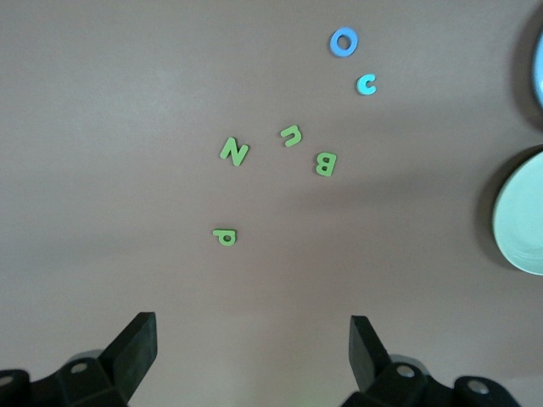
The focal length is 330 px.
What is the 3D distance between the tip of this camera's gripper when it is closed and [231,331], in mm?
403

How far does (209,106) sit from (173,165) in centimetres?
9.6

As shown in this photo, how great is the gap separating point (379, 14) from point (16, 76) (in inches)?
18.54

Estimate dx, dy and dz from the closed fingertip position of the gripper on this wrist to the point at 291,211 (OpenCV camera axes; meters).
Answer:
(0.035, -0.056, 0.315)

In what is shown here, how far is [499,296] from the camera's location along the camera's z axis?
1.717 ft

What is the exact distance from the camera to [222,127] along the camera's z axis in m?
0.445

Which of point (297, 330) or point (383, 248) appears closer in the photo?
point (383, 248)

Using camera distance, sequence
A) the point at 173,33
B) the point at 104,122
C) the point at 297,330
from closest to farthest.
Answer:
the point at 173,33 → the point at 104,122 → the point at 297,330

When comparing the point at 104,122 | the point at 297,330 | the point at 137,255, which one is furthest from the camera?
the point at 297,330

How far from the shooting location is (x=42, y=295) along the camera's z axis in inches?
20.24

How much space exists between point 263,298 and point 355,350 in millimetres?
393

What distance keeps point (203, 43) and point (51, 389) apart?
1.347 ft

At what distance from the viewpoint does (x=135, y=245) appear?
492 mm

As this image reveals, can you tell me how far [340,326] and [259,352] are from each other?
0.143 m

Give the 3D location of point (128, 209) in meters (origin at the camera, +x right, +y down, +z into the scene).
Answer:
(-0.212, 0.004, 0.476)

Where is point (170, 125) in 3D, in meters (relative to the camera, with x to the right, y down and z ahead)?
(-0.141, -0.110, 0.443)

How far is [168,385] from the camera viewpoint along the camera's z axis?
0.567m

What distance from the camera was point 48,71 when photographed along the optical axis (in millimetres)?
422

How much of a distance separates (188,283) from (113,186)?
18.2 cm

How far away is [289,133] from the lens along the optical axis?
17.40 inches

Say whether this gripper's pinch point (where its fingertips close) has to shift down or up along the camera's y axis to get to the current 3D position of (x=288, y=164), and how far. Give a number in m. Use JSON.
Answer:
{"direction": "up", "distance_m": 0.122}

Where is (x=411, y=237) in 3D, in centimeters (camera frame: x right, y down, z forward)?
(20.6, 4.6, 49.3)

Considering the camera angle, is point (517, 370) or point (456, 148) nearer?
point (456, 148)

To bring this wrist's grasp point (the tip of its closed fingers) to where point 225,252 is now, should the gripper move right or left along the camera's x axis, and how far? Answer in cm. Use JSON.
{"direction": "left", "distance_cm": 6.3}

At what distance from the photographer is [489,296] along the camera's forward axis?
20.60 inches

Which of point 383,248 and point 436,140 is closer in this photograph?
point 436,140

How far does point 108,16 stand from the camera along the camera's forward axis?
0.404 metres
